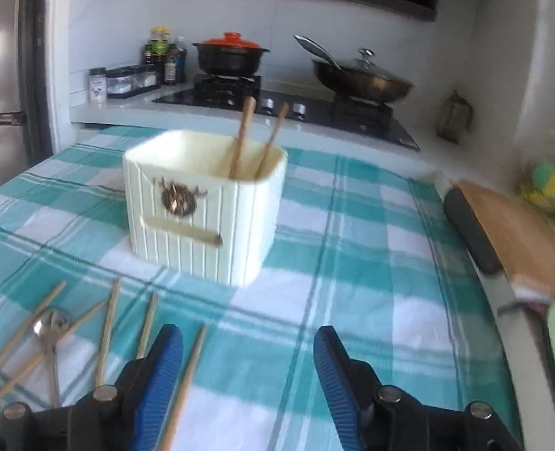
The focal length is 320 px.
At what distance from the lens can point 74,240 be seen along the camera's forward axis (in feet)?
1.193

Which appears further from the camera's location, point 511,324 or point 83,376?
point 511,324

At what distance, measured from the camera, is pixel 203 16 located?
1093mm

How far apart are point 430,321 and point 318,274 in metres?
0.149

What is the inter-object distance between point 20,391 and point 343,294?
34.6 cm

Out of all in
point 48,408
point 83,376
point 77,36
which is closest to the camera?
point 48,408

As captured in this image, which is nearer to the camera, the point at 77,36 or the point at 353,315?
the point at 353,315

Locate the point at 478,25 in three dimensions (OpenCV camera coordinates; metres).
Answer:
(0.781, -0.765, 0.862)

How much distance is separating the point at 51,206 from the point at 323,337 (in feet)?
1.612

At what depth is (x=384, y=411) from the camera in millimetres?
69

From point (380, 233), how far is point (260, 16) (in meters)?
1.041

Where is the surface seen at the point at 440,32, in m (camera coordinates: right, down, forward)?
(0.644, -0.745, 0.955)

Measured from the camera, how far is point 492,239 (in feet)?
1.302

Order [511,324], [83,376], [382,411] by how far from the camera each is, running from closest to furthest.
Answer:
[382,411]
[83,376]
[511,324]

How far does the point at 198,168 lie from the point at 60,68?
0.691 metres

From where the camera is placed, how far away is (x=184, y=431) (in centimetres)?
19.8

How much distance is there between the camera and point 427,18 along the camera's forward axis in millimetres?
887

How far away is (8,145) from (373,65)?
1260 mm

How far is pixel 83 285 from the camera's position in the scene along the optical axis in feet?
0.990

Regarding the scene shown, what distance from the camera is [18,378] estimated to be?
186 mm

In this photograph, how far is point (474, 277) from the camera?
422 millimetres

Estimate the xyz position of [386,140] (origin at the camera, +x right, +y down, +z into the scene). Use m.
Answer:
(0.282, -0.220, 0.778)
